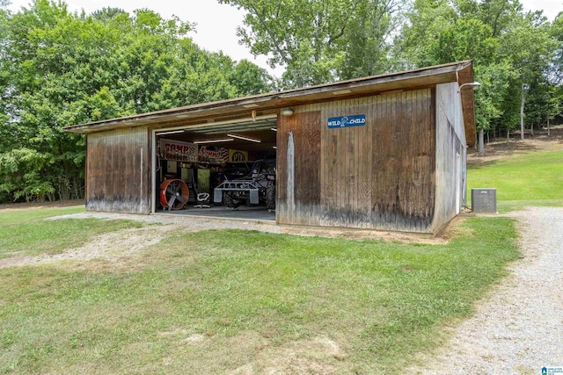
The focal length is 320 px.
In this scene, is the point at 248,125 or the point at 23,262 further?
the point at 248,125

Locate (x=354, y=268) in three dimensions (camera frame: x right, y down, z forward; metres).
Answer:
(0.91, 1.02, 4.00)

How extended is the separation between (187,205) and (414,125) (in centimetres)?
914

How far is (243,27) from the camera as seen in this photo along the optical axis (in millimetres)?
26125

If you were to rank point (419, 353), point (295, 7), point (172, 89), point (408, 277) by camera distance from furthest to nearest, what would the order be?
point (295, 7)
point (172, 89)
point (408, 277)
point (419, 353)

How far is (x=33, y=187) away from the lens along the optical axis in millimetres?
17656

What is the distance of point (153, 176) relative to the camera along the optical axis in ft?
31.6

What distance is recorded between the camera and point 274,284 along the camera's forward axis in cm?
348

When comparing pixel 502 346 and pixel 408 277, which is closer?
pixel 502 346

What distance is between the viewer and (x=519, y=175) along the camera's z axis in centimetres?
2012

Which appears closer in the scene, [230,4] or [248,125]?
[248,125]

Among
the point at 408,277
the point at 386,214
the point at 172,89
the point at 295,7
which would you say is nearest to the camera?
the point at 408,277

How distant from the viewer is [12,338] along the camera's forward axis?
2.45 m

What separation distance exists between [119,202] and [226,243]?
644cm

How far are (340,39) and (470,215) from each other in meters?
20.4

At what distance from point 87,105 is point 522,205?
20259 millimetres

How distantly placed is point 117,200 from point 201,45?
76.5 ft

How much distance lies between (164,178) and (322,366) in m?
10.2

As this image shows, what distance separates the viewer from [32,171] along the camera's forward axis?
17.8 meters

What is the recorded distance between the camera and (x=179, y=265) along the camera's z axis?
432cm

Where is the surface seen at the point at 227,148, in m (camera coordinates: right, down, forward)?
(-2.45, -1.76, 14.41)

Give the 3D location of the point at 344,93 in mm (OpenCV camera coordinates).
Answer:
(1205, -1803, 6086)

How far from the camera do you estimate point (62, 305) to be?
10.1 feet
